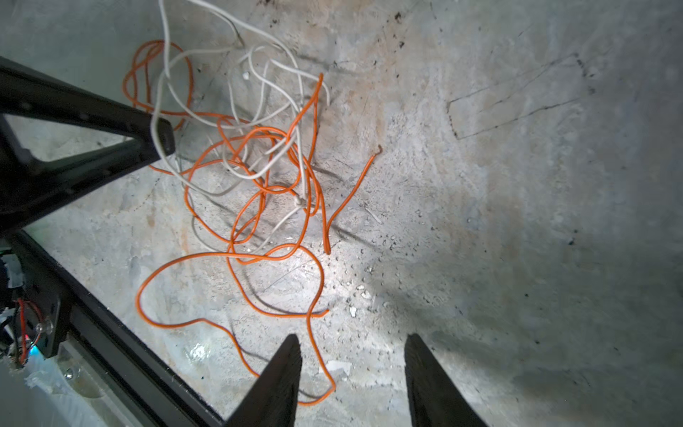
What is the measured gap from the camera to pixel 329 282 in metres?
0.143

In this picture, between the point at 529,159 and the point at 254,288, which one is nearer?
the point at 529,159

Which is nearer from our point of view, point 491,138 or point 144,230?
point 491,138

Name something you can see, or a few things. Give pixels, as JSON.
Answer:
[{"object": "white cable", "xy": [156, 111]}]

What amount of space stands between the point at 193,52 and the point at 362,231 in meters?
0.179

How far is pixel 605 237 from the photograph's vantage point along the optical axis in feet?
0.327

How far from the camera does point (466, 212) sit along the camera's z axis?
0.386 feet

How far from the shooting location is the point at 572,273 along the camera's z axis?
0.104 metres

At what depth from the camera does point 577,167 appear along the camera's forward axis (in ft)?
0.336

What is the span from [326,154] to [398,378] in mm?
124

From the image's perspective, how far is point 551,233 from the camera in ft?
0.348

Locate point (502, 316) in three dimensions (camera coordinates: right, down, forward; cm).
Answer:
(7.1, 4.7, 11.3)

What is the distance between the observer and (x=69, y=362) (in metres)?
0.233

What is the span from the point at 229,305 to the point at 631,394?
0.214 meters

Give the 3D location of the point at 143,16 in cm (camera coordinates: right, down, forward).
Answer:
(-17.2, -15.0, 19.8)

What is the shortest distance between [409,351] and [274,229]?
0.326 feet

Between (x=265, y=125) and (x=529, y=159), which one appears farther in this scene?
(x=265, y=125)

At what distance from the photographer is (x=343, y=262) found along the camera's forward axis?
0.460 feet
